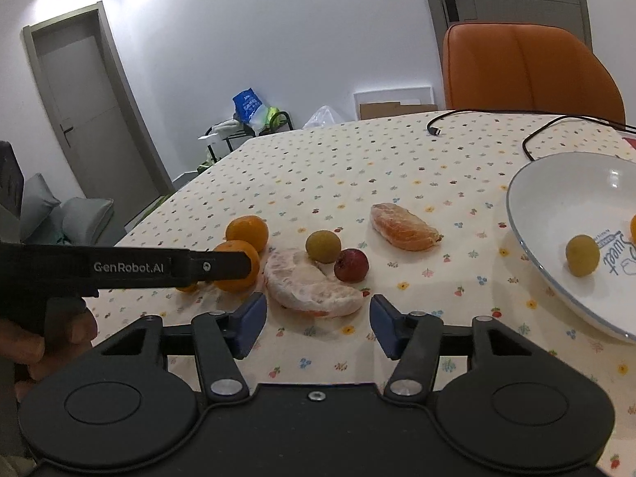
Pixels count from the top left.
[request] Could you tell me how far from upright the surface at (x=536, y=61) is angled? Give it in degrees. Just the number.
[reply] 20
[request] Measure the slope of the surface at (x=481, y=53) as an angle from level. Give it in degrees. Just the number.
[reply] 62
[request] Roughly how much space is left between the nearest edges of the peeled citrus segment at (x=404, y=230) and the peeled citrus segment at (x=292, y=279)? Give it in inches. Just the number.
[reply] 1.9
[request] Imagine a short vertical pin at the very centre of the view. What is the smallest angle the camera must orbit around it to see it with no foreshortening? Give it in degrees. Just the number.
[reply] 35
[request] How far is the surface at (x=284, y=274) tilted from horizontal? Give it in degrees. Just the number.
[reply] 18
